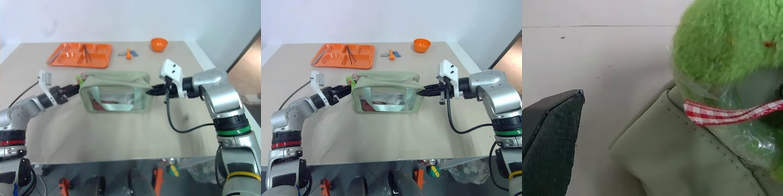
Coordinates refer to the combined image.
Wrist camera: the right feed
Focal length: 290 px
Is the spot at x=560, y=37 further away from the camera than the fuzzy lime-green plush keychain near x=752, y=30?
Yes.

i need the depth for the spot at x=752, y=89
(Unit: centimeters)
About 9.2 cm.

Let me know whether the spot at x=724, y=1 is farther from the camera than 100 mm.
No.

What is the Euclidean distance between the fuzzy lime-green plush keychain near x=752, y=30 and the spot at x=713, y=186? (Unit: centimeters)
About 6.7 cm.

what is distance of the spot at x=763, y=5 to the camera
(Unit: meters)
About 0.082 m.

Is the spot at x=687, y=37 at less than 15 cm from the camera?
Yes.

